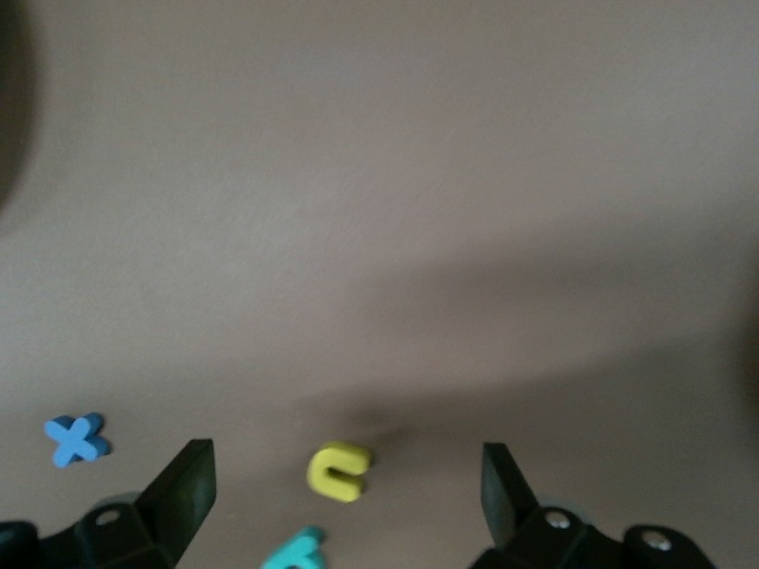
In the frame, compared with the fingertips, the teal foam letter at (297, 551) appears lower.
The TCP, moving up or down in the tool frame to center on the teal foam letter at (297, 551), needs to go 7 cm down.
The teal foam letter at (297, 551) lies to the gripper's left.
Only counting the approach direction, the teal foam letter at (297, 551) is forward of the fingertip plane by 4 cm.
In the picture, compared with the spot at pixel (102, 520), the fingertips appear higher.
